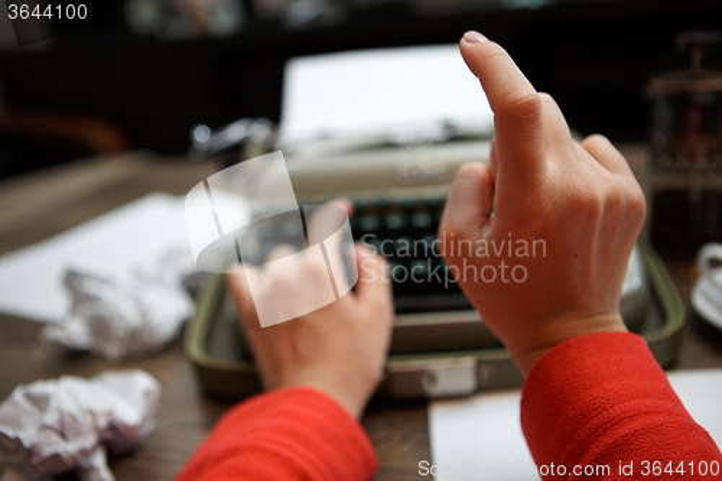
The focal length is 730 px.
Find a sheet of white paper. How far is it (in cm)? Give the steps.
Position in the image: (380, 94)
Edge pixels: (283, 98), (480, 88)
Apparent size = √((480 − 283)² + (98 − 88)²) = 197 px
Actual size ≈ 19.2 cm
Depth = focal length × actual size / apparent size = 730 × 19.2 / 197 = 71.1 cm
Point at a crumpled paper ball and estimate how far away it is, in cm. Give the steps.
Position in the image: (123, 309)
Edge pixels: (41, 331), (189, 295)
Apparent size = √((189 − 41)² + (331 − 295)²) = 152 px
Actual size ≈ 11.3 cm
Depth = focal length × actual size / apparent size = 730 × 11.3 / 152 = 54.3 cm
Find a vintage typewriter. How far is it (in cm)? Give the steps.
Position in the image: (422, 299)
Edge pixels: (214, 278), (677, 299)
Apparent size = √((677 − 214)² + (299 − 278)²) = 463 px
Actual size ≈ 31.7 cm
Depth = focal length × actual size / apparent size = 730 × 31.7 / 463 = 50.0 cm
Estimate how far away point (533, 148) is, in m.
0.30
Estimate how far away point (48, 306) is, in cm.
62.8
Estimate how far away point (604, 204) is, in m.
0.32
